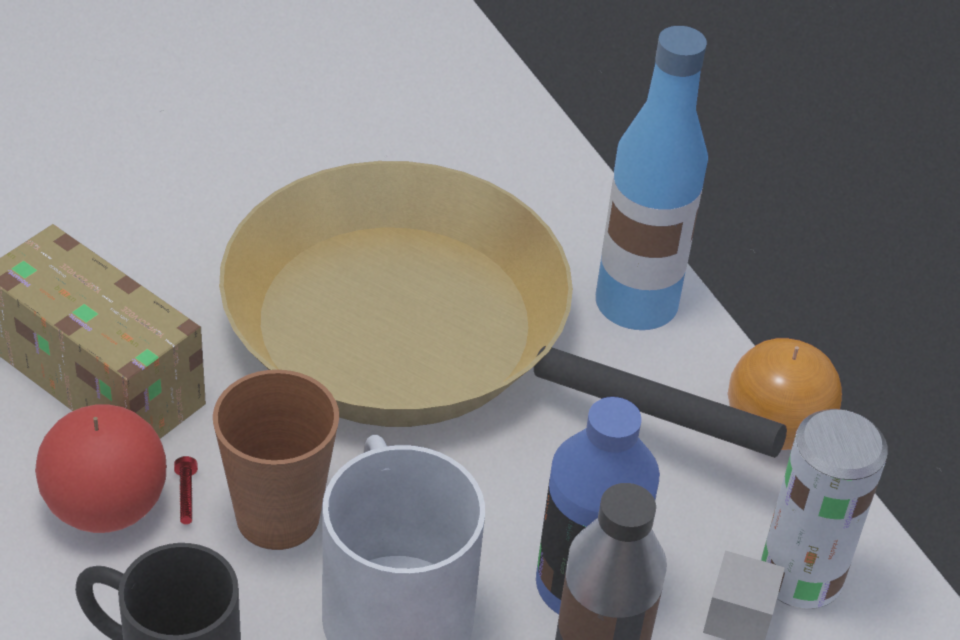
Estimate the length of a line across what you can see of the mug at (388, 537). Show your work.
True size ≈ 8.9 cm
Endpoints: (323, 537), (482, 537)
Size in pixels = 482 - 323 = 159 px
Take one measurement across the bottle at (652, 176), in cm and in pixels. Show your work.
True size ≈ 5.9 cm
Endpoints: (614, 169), (702, 186)
Size in pixels = √((702 - 614)² + (186 - 169)²) = 90 px
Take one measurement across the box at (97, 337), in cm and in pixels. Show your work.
True size ≈ 9.7 cm
Endpoints: (56, 398), (136, 282)
Size in pixels = √((136 - 56)² + (398 - 282)²) = 141 px
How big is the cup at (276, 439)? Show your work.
True size ≈ 11.3 cm
Endpoints: (276, 370), (276, 549)
Size in pixels = 549 - 370 = 179 px
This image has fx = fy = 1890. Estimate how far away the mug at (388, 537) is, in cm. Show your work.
Depth = focal length × true size / size in pixels = 1890 × 8.9 / 159 = 105.8 cm
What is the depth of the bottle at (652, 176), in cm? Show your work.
Depth = focal length × true size / size in pixels = 1890 × 5.9 / 90 = 123.9 cm
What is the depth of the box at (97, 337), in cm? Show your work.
Depth = focal length × true size / size in pixels = 1890 × 9.7 / 141 = 130.0 cm
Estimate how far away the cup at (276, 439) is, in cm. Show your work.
Depth = focal length × true size / size in pixels = 1890 × 11.3 / 179 = 119.3 cm
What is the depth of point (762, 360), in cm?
122.4
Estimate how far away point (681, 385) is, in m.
1.292
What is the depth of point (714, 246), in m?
2.281
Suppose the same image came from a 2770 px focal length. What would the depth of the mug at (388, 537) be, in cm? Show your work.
Depth = focal length × true size / size in pixels = 2770 × 8.9 / 159 = 155.1 cm
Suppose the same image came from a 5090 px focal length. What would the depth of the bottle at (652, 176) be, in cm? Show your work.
Depth = focal length × true size / size in pixels = 5090 × 5.9 / 90 = 333.7 cm
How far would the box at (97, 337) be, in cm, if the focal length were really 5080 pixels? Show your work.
Depth = focal length × true size / size in pixels = 5080 × 9.7 / 141 = 349.5 cm
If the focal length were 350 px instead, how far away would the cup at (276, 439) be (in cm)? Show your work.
Depth = focal length × true size / size in pixels = 350 × 11.3 / 179 = 22.1 cm
